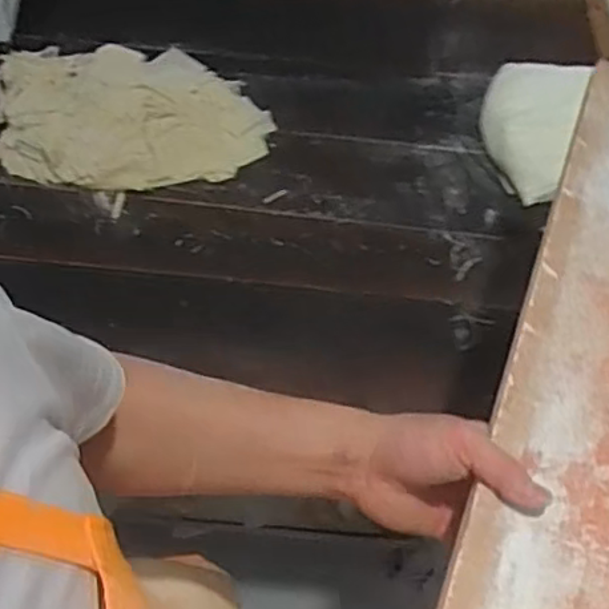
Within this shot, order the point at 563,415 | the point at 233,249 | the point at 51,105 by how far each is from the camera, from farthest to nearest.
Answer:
the point at 51,105 → the point at 233,249 → the point at 563,415

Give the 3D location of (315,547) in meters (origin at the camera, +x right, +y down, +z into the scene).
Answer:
(0.020, 0.431, 1.379)

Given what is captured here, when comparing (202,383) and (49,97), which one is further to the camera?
(49,97)

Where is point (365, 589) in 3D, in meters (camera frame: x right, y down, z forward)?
(0.116, 0.546, 1.488)

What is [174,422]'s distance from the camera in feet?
1.683

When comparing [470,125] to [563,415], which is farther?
[470,125]

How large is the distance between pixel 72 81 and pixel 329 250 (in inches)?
18.35

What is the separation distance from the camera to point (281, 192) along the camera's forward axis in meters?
1.073

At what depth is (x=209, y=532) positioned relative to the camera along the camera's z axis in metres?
1.362

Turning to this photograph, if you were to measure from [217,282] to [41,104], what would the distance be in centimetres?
40.5

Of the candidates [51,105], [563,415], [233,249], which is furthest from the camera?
[51,105]

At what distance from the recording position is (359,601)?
1.485m

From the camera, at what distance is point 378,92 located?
119.5 centimetres

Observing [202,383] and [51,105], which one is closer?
[202,383]

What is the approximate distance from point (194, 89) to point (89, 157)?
190 millimetres

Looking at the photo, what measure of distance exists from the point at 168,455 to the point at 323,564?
963 mm

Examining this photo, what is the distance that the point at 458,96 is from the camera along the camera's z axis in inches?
47.25

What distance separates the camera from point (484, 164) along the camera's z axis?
110.9 centimetres

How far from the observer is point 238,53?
1.248 meters

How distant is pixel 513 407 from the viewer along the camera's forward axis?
53.3cm

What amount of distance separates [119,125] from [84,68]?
133 millimetres

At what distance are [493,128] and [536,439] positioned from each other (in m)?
0.693

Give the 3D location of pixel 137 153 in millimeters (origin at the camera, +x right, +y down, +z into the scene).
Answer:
(-232, -209, 1081)
